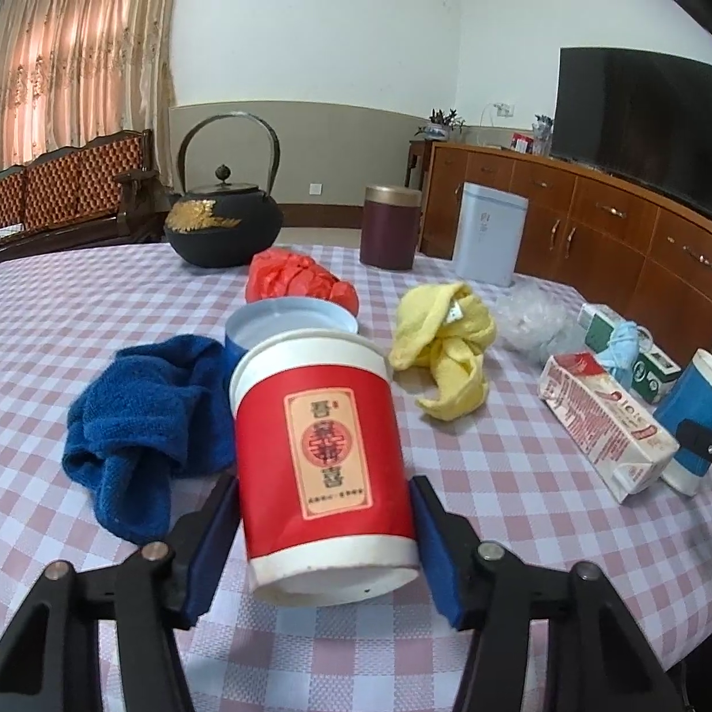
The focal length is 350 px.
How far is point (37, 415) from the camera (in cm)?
17.8
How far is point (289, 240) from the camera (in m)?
2.116
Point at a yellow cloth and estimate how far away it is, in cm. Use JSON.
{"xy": [428, 341], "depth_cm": 21.4}
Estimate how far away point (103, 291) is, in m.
0.333
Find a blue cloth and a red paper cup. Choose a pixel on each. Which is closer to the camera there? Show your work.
Blue cloth: at (153, 422), depth ≈ 12.8 cm
Red paper cup: at (323, 487), depth ≈ 9.4 cm
Comparison: 9.4 < 12.8
Answer: red paper cup
